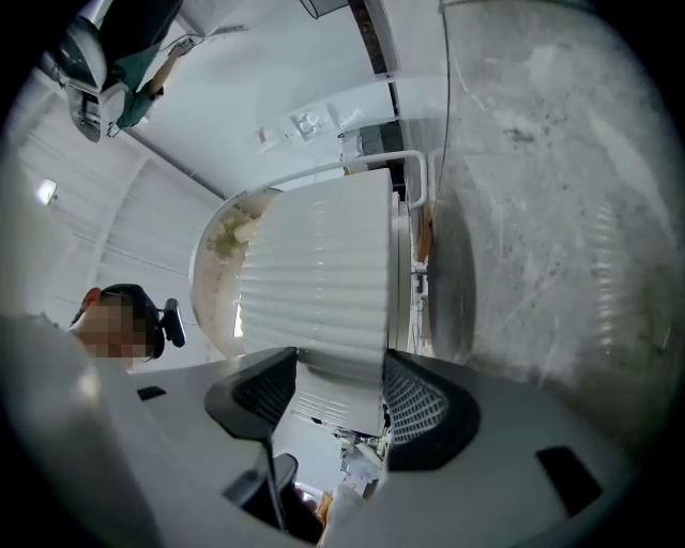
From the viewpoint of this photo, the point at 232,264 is 36 centimetres away.
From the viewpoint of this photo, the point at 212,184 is 190 centimetres away.
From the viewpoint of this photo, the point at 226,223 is 34 centimetres away.
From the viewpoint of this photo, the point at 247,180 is 188 centimetres away.
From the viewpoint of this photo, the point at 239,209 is 36 centimetres away.
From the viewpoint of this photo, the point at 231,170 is 168 centimetres away.
